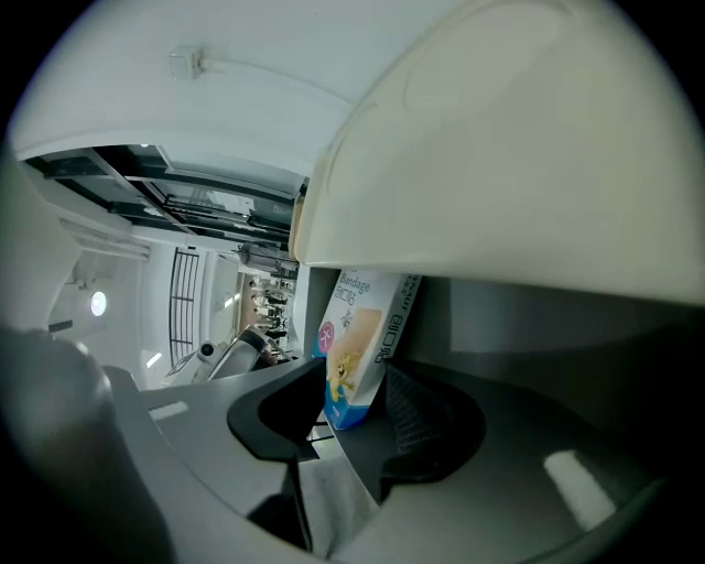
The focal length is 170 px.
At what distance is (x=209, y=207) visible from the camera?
1.64 m

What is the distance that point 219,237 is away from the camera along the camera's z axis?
2.95m

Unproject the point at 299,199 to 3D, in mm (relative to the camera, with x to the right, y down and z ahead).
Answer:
(-233, -327, 659)

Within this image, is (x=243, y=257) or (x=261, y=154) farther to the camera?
(x=243, y=257)

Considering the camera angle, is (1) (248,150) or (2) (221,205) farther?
(2) (221,205)

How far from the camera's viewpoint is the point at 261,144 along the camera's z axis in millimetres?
454

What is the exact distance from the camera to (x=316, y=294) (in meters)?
0.17

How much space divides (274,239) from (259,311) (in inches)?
91.77

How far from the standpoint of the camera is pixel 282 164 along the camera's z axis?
55.6 centimetres

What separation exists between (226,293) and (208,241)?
153.0 cm

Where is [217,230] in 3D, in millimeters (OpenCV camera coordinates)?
(-2438, -810, 2439)

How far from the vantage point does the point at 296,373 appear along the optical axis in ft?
0.24

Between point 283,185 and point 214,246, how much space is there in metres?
2.95

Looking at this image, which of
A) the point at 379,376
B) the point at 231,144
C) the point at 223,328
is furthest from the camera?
the point at 223,328

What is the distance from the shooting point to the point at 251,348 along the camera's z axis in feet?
0.41

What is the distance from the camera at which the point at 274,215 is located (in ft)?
6.25

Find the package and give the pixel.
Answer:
(364,347)

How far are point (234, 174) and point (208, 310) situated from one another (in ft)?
12.88
